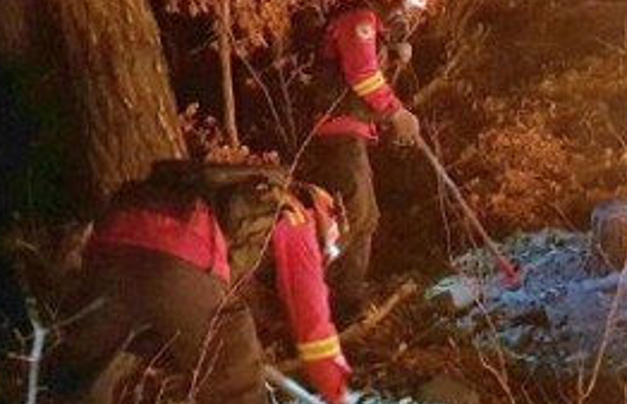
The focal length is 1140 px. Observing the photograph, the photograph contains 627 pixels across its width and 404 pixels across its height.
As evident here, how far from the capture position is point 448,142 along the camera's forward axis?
927 cm

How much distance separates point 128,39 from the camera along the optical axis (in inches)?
244

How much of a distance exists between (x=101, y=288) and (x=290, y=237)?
72 cm

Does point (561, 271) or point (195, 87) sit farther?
point (195, 87)

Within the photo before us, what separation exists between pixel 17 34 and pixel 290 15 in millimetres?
2358

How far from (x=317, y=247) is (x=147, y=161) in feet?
7.40

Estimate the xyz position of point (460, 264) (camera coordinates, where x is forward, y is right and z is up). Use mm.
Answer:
(7304, 949, -400)

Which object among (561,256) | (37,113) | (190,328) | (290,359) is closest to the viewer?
(190,328)

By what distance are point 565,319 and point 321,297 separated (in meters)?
2.60

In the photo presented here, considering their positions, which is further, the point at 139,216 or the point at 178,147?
the point at 178,147

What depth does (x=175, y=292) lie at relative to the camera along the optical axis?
4.12 m

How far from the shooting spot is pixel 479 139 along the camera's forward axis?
352 inches

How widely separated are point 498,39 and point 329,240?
6765mm

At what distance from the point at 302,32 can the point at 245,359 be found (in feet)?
21.8

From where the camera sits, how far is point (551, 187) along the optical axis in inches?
325

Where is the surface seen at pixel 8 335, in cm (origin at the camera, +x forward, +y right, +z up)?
(653, -171, -75)

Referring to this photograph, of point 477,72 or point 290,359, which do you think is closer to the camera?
point 290,359

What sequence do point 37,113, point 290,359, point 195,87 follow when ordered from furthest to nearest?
point 195,87
point 37,113
point 290,359

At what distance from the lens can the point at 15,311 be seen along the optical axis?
272 inches

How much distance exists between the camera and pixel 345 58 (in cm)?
628

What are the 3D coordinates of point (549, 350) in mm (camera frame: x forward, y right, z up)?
(6349, 1321, -830)

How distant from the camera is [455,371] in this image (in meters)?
6.13

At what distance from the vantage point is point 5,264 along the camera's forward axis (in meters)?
7.23
